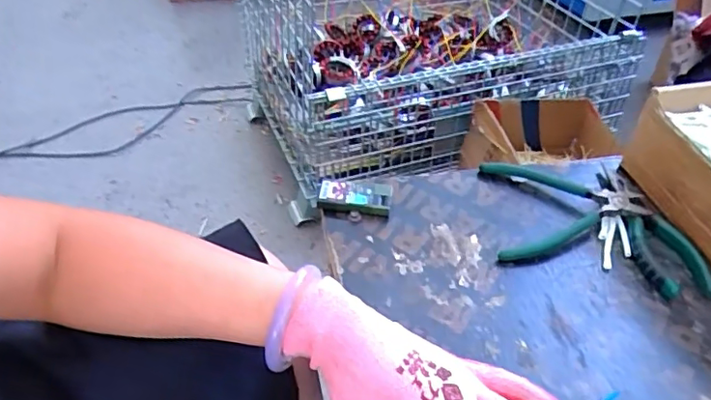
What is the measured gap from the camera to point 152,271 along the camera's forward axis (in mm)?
359

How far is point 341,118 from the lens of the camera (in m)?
1.094

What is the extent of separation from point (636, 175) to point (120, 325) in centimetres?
48.7

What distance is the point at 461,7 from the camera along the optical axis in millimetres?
1844

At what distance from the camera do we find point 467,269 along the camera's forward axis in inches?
18.68

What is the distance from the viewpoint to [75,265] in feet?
1.182

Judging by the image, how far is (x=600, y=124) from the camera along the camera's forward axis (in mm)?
1235

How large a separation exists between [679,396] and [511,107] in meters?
0.816

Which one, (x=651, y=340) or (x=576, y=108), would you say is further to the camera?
(x=576, y=108)

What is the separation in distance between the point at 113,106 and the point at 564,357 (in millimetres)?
1656

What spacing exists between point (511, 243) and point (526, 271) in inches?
1.11

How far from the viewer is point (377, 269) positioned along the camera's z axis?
47.2 cm

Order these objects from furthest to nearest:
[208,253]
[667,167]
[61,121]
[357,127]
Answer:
[61,121] → [357,127] → [667,167] → [208,253]

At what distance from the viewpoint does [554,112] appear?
4.053 feet

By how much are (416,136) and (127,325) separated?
2.969 ft

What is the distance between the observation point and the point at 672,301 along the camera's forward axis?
1.507ft

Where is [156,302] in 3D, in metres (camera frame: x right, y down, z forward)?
(-0.128, 0.066, 0.362)

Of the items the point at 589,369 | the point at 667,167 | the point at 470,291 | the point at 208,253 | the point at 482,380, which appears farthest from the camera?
the point at 667,167

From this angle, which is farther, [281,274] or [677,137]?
[677,137]

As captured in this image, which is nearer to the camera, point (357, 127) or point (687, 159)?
point (687, 159)

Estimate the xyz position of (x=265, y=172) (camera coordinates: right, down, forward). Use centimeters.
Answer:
(-23.1, -7.0, 143.3)

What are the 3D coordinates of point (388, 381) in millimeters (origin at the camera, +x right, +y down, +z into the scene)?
(19, 101, 314)

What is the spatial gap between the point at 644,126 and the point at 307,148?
2.593ft
